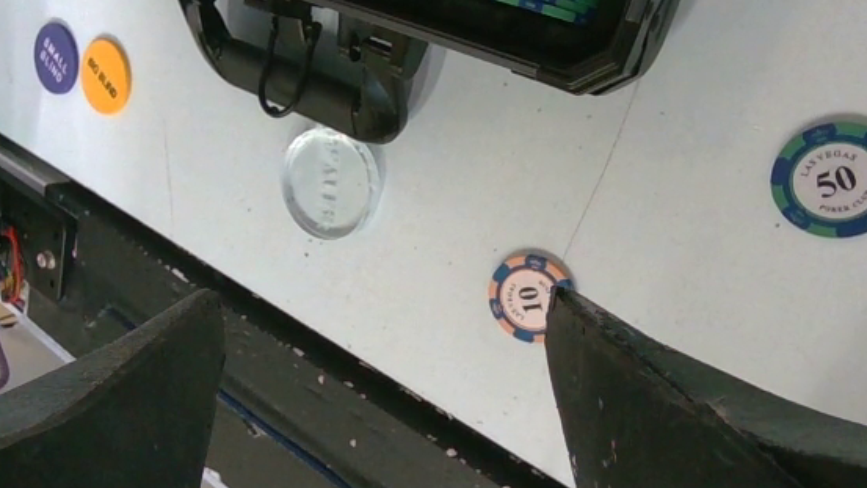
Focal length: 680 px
**If the end effector travels 2 inches straight along where it's pointed, does it stop short of the handle at (364, 110)? Write 1 for yes and 0 for no.**
1

